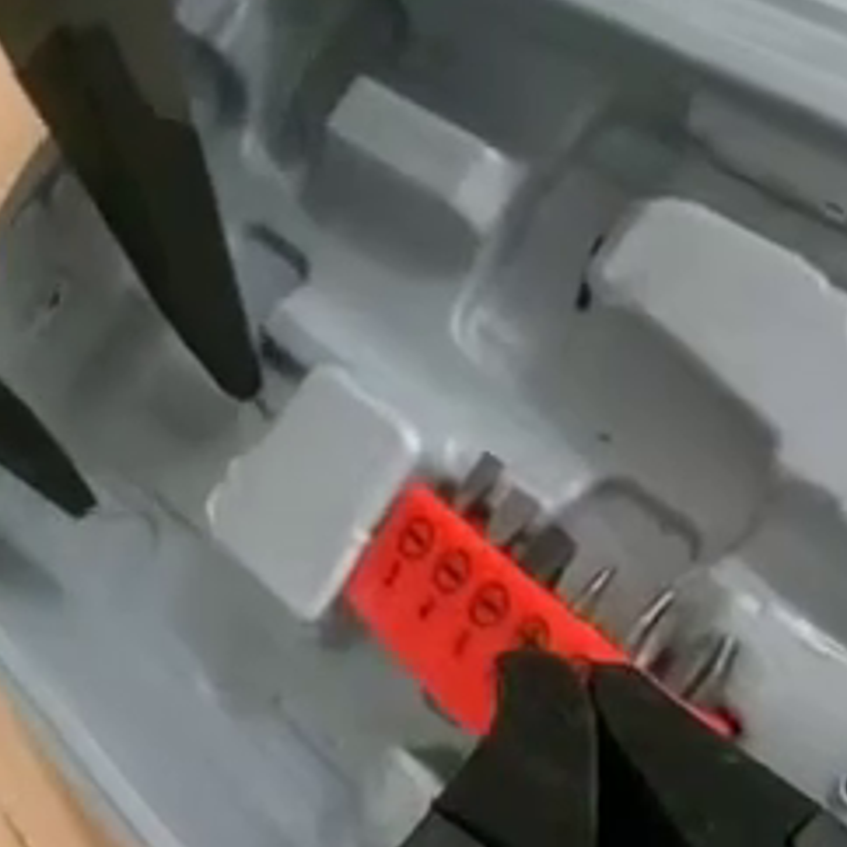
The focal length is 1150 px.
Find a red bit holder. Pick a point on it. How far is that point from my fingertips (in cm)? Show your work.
Where the fingertips would meet: pixel (600, 724), depth ≈ 10.9 cm
Red bit holder: pixel (446, 600), depth ≈ 14.0 cm
Ahead = object depth - fingertip depth = 14.0 - 10.9 = 3.1 cm
Right of the fingertips ≈ -1.6 cm
Down from the fingertips ≈ -1.0 cm
Total distance = sqrt(ahead^2 + right^2 + down^2) = sqrt(3.1^2 + (-1.6)^2 + (-1.0)^2) = 3.6 cm
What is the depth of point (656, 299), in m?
0.138
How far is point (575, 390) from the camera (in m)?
0.149
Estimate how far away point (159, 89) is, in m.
0.142
